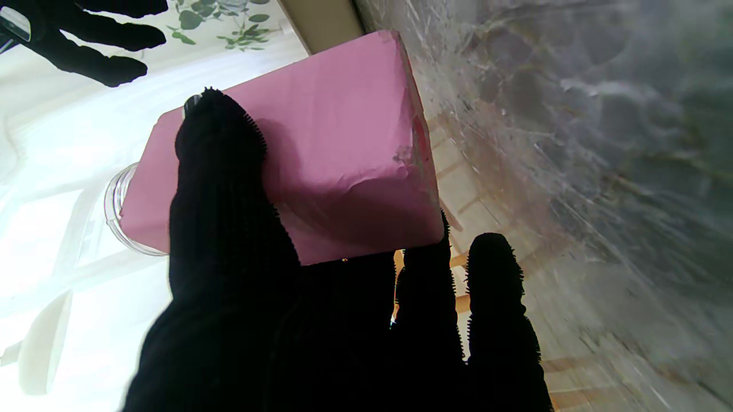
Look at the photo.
Q1. Which one is more distant from the lens: the spot at pixel (30, 74) or the spot at pixel (351, 26)?
A1. spot at pixel (30, 74)

Q2. Measure the straight-line distance from the spot at pixel (509, 137) to the spot at pixel (30, 74). Report lengths in inches.
A2. 48.8

Q3. The spot at pixel (509, 137) further away than the spot at pixel (546, 256)? Reply YES or NO.
A3. NO

Q4. Guess how far the spot at pixel (99, 171) is from the lens. Report lengths in inches.
A4. 25.1

